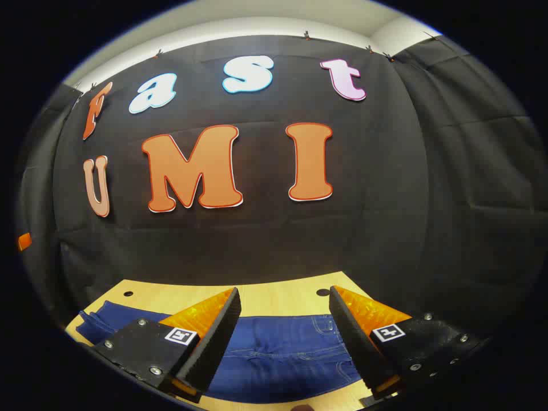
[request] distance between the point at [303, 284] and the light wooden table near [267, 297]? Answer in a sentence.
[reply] They're about 15.3 centimeters apart.
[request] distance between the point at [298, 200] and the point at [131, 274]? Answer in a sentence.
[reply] They're about 79.1 centimeters apart.
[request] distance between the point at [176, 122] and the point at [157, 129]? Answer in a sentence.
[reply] They're about 7.7 centimeters apart.
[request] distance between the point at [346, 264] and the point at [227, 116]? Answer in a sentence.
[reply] They're about 78.4 centimeters apart.
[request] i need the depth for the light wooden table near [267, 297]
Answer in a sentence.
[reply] Its depth is about 56.3 centimeters.
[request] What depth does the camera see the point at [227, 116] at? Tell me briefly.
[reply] Maybe 54.2 centimeters.
